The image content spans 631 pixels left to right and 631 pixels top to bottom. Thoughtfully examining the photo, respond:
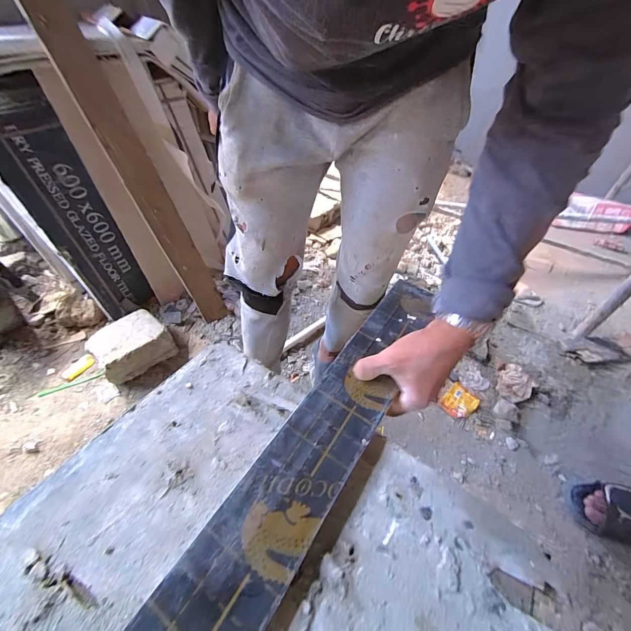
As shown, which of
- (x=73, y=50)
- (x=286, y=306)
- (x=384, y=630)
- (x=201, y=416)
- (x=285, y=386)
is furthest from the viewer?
(x=73, y=50)

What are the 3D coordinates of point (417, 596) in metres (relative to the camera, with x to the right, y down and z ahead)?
(0.081, 0.224, 0.241)

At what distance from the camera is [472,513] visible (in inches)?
11.03

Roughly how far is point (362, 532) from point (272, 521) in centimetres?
8.1

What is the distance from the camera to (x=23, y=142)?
78.0 cm

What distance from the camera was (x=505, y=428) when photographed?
88.5 centimetres

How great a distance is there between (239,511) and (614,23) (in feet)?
1.404

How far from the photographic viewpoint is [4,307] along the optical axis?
91.9 centimetres

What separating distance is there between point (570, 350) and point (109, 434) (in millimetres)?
1337

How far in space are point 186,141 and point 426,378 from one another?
3.945 ft

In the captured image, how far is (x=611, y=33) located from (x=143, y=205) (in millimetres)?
984

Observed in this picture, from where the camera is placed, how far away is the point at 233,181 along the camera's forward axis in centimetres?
47.9

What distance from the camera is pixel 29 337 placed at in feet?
3.228

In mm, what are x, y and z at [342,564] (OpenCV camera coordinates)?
(23, 206, 251)

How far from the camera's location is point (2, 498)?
68.9 centimetres

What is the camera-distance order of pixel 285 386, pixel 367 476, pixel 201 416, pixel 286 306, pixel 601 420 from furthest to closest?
pixel 601 420, pixel 286 306, pixel 285 386, pixel 201 416, pixel 367 476

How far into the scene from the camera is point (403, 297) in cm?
47.2

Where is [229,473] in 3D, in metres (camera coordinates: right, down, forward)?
(-0.084, 0.154, 0.296)

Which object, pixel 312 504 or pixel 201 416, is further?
pixel 201 416

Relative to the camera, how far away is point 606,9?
175 millimetres

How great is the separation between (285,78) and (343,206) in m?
0.218

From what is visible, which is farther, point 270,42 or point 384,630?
point 270,42

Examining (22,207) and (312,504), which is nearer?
(312,504)
